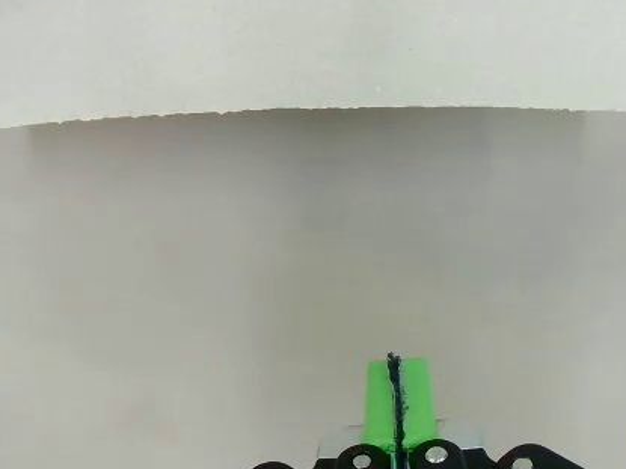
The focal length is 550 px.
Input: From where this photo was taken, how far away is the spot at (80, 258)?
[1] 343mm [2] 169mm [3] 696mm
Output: 1
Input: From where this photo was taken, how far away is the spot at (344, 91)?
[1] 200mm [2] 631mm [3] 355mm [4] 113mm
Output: 1
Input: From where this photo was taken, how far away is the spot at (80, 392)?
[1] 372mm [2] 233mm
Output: 1
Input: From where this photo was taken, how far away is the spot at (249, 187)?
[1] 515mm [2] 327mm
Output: 2
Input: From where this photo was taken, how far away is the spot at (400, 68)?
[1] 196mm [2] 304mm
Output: 1
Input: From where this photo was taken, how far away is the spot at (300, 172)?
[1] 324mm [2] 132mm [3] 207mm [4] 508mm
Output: 1
